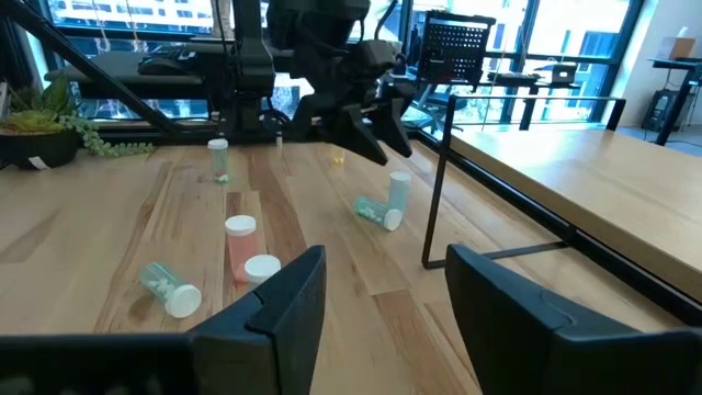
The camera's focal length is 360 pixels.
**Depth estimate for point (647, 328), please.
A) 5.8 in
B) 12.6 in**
B

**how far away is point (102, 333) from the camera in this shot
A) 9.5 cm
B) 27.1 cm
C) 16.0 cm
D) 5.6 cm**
B

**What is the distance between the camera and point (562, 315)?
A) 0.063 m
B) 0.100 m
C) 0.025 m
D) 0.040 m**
A

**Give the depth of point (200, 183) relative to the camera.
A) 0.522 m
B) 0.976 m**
A

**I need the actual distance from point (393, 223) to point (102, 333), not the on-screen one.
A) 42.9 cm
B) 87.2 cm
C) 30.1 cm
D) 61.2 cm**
C

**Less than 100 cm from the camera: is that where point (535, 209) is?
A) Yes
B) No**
A

